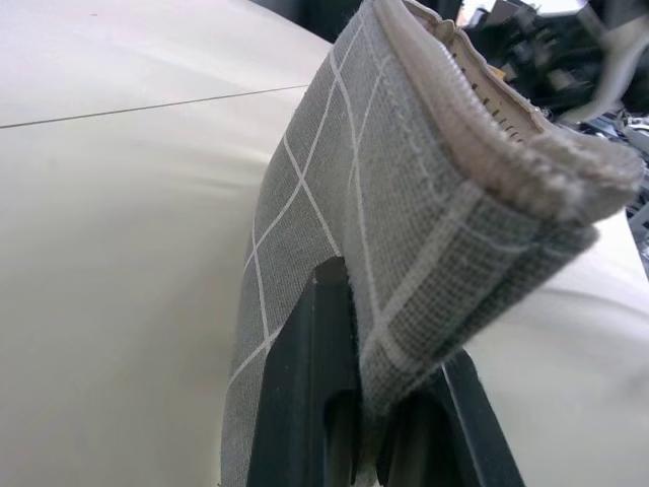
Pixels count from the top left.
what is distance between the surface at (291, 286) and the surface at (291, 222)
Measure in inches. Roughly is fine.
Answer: 1 inch
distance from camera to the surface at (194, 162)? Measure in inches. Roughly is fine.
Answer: 10 inches
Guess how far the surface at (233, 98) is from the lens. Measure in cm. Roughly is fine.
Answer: 34 centimeters
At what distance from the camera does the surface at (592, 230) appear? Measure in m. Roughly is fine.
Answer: 0.05 meters
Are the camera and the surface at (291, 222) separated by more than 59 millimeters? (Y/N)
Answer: Y
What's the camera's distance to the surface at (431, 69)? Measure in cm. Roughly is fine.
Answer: 7 centimeters
